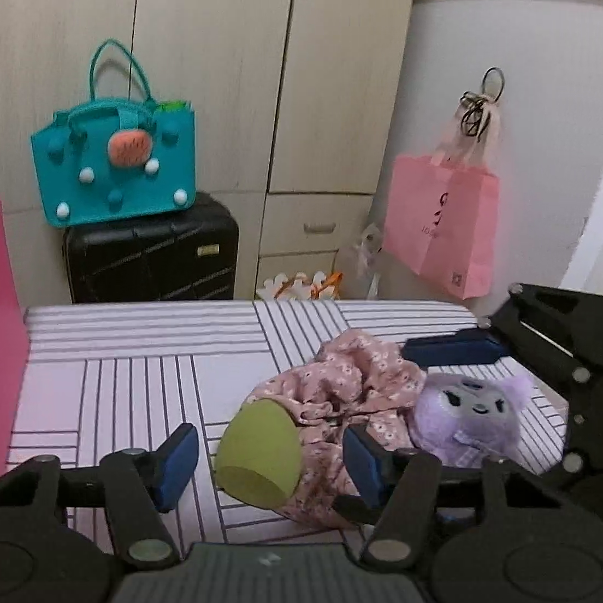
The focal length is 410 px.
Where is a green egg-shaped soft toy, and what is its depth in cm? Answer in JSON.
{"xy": [257, 461], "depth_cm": 16.7}
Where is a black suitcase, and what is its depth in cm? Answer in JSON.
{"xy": [153, 256], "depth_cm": 72.8}
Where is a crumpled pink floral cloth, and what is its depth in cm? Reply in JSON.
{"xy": [344, 382], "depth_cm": 20.4}
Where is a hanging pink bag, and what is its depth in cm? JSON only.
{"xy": [442, 224], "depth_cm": 77.1}
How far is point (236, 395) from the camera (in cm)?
23.9
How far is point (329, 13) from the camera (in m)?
0.718
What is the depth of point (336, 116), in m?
0.902
